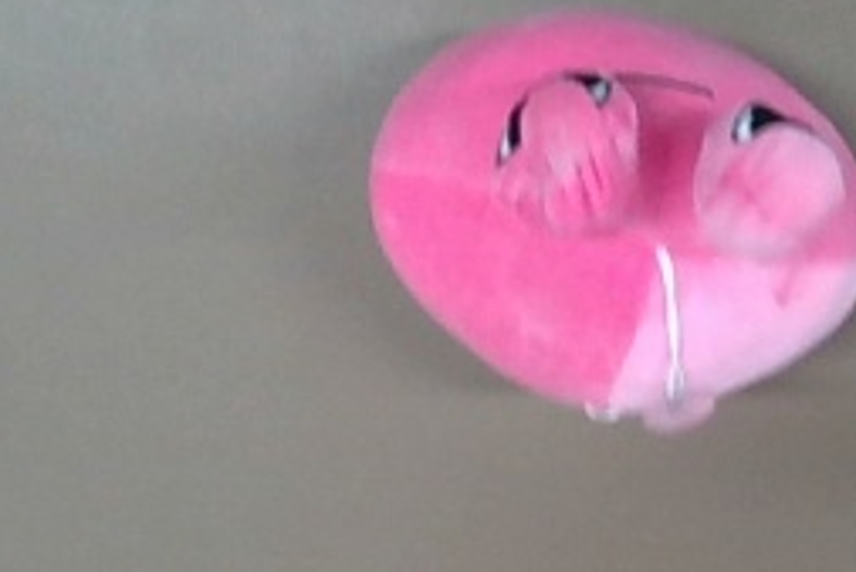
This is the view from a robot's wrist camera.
Please work out how wide the toy at column 617, row 208 is. roughly 17.2 cm
what is distance of the toy at column 617, row 208 to the camera roughly 42.4 cm
